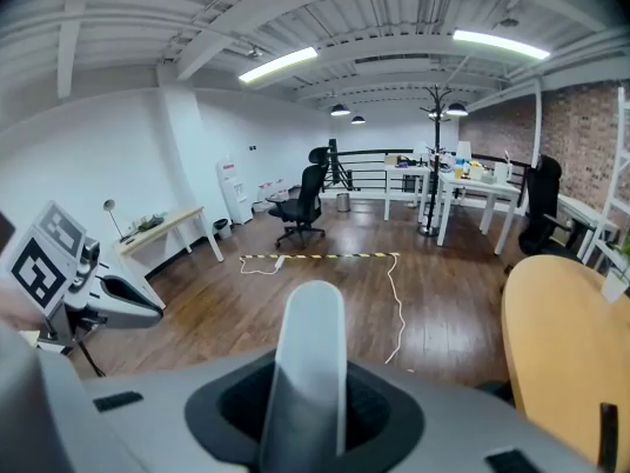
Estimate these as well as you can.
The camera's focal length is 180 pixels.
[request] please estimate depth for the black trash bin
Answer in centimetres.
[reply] It's 258.8 cm away.
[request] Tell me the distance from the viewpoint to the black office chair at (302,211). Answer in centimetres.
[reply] Estimated at 185.3 cm.
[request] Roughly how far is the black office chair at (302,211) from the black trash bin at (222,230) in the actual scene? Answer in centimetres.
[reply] Straight line: 148.0 cm.
